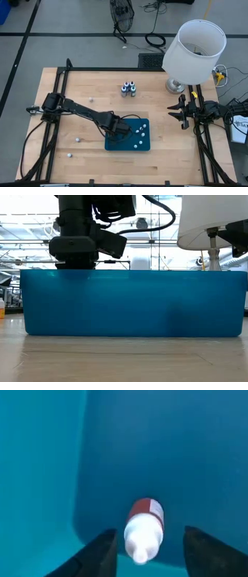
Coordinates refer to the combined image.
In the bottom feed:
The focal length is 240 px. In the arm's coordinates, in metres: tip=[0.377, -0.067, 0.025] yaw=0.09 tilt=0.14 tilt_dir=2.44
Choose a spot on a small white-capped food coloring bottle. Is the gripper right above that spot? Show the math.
Small white-capped food coloring bottle: pixel (143, 530)
Spot straight below the gripper: (148, 532)
Gap right in the image ≈ -0.001 m
Gap up in the image ≈ 0.007 m
Image right, in the arm's axes = (cos(yaw), sin(yaw)) = (cos(0.09), sin(0.09)) = (0.996, 0.090)
Image up, in the arm's axes = (-sin(yaw), cos(yaw)) = (-0.090, 0.996)
Move = gap right × image right + gap up × image up = -0.001 × (0.996, 0.090) + 0.007 × (-0.090, 0.996) = (-0.002, 0.007) m
Target = tip + move = (0.377, -0.067) + (-0.002, 0.007) = (0.375, -0.060) m
Length of the move = √((-0.002)² + 0.007²) = 0.007 m
Lined up (within 0.02 m)? 0.007 < 0.02, so yes
